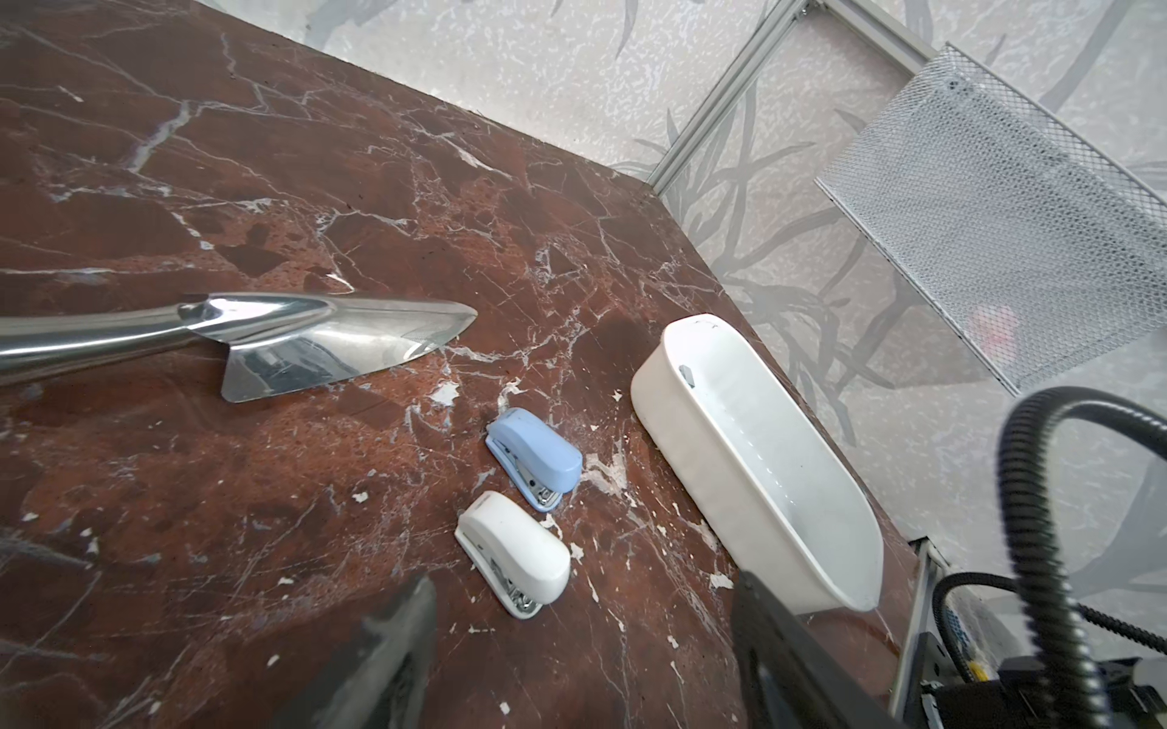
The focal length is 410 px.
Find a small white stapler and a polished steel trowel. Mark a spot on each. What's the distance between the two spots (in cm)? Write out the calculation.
Small white stapler: pixel (520, 557), depth ≈ 19.6 cm
Polished steel trowel: pixel (301, 340), depth ≈ 20.7 cm
Gap across the image ≈ 14.9 cm
Depth gap = 20.7 − 19.6 = 1.1 cm
Straight-line distance = √(gap across the image² + depth gap²) = √(14.9² + 1.1²) = 14.9 cm
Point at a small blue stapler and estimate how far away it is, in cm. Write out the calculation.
Location: (541, 462)
Opposite edges: (503, 413), (566, 492)
Size in the image = √((566 − 503)² + (492 − 413)²) = 101 px
True size ≈ 5.8 cm
Distance from the camera = focal length × true size ÷ size in the image = 410 × 5.8 ÷ 101 = 23.5 cm
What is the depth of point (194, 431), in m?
0.18
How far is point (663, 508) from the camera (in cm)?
32.0
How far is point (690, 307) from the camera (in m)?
0.58
